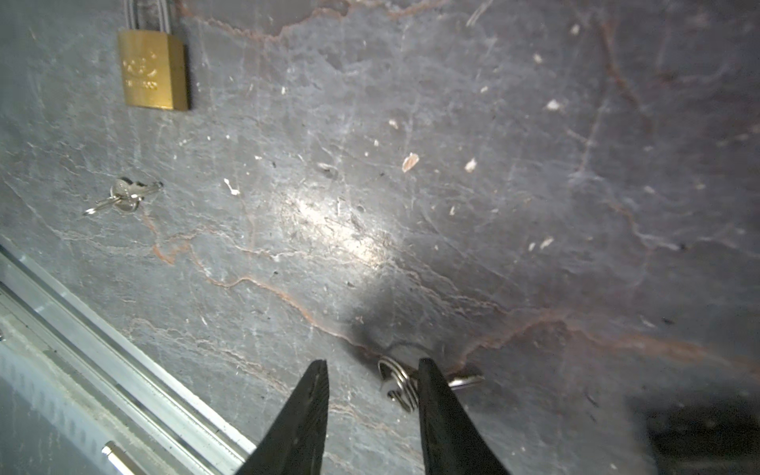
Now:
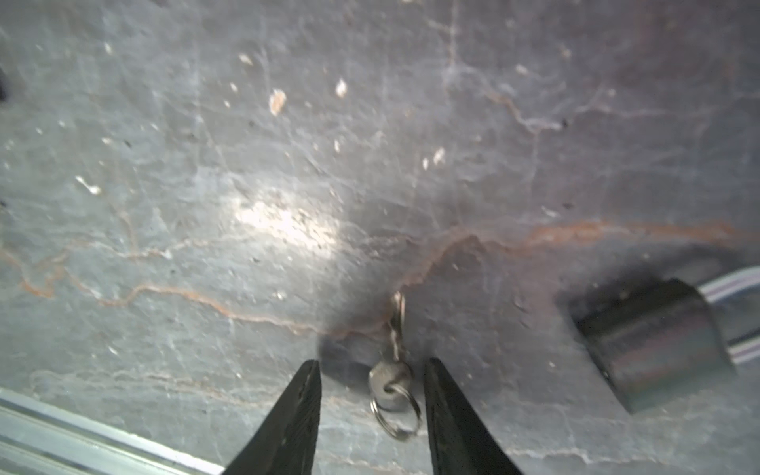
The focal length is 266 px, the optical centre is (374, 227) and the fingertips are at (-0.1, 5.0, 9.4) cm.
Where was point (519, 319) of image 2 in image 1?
[589, 412]
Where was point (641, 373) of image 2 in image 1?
out of view
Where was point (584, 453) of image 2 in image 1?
out of view
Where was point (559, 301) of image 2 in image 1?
[637, 408]
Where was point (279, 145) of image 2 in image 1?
[400, 197]
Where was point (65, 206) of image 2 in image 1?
[208, 198]
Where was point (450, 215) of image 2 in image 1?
[544, 297]
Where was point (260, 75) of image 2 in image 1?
[402, 138]
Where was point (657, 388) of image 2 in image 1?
out of view
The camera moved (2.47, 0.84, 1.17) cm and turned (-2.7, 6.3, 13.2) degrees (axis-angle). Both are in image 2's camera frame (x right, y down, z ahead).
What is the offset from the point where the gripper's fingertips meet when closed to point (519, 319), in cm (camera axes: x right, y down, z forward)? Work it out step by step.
Same point in image 1: (589, 412)
Lens distortion: small
Corrected for the turn = (589, 412) rotated by (2.7, -6.3, -13.2) degrees = (570, 336)
Shift in x = 570 − 519 = 51 px
Pixels from centre = 570 − 374 = 196 px
Depth = (focal length × move right − pixels from centre × move ahead) ÷ shift = (266 × 2.47 − 196 × 1.17) ÷ 51 = (657.02 − 229.32) ÷ 51 = 427.7 ÷ 51 = 8.4 cm
Right of the camera ≈ 4.6 cm
Down from the camera ≈ 2.7 cm
Offset = (right, down, depth) − fingertips = (4.6, 2.7, 8.4) − (-0.1, 5.0, 9.4) = (4.7, -2.3, -1.0) cm
Between the fingers? no
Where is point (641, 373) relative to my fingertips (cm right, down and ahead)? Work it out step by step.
Same point in image 1: out of view, so can't triangulate
Depth ≈ 7.5 cm
Right of the camera ≈ 7.6 cm
Down from the camera ≈ 3.9 cm
Offset = (right, down, depth) − fingertips = (7.6, 3.9, 7.5) − (-0.1, 5.0, 9.4) = (7.7, -1.1, -1.9) cm
Between the fingers? no
